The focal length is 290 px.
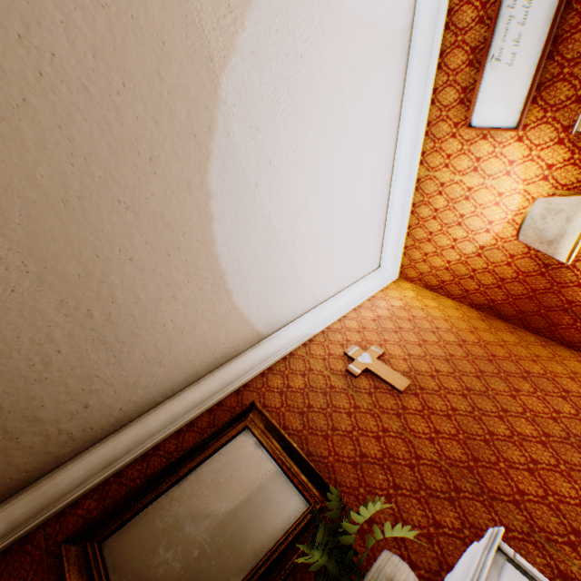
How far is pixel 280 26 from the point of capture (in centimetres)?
181

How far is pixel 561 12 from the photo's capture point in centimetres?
197

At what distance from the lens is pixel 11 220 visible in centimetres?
135

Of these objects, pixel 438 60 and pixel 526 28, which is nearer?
pixel 526 28

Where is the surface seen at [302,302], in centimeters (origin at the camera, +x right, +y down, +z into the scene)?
(13, 13, 311)

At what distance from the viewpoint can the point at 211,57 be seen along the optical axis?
64.1 inches

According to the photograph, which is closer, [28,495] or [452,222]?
[28,495]

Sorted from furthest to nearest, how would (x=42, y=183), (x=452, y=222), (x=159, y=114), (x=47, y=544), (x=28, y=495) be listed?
1. (x=452, y=222)
2. (x=28, y=495)
3. (x=47, y=544)
4. (x=159, y=114)
5. (x=42, y=183)

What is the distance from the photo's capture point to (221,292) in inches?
91.8

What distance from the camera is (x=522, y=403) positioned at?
7.61 ft

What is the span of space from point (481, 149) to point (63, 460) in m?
4.16

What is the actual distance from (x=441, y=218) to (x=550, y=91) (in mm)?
1245

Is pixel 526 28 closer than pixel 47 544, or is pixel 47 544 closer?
pixel 47 544

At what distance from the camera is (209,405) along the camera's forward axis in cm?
243

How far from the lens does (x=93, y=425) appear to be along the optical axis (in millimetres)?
2053

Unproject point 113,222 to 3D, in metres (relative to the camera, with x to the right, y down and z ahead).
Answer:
(-0.99, -0.38, 1.64)

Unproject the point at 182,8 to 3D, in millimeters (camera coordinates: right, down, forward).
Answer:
(-540, -1416, 1459)

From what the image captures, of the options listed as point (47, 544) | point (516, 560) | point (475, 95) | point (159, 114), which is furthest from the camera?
point (475, 95)

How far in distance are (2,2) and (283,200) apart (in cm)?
168

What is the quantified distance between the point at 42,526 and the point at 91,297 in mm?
1492

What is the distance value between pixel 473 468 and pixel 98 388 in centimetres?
259

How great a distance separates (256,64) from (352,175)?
4.37 ft

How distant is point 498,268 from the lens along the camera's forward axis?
2.92 meters
